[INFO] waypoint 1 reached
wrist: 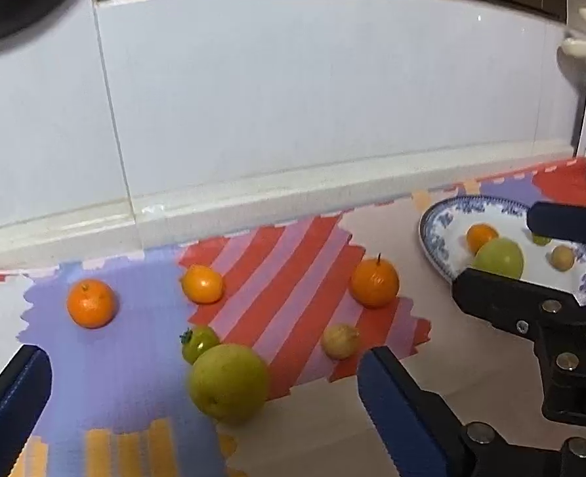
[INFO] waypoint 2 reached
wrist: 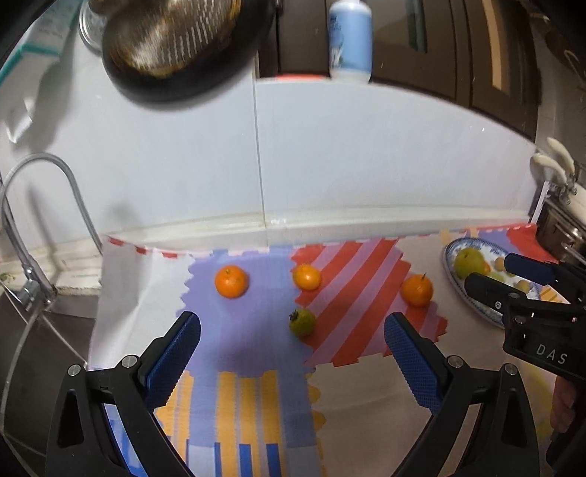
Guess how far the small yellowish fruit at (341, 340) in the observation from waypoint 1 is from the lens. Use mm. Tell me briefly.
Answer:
Looks like 269 mm.
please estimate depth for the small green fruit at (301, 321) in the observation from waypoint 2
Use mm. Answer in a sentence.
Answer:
It's about 217 mm away.
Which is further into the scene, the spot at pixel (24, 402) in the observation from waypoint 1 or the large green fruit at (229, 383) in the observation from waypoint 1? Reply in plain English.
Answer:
the large green fruit at (229, 383) in the observation from waypoint 1
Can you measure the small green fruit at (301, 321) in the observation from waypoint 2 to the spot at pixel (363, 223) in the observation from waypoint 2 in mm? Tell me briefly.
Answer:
Close to 187 mm.
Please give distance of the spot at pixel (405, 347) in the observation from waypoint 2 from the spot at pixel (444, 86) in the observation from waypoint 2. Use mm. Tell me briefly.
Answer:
About 449 mm apart.
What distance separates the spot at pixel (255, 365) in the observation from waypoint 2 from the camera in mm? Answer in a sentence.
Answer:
It's about 197 mm away.
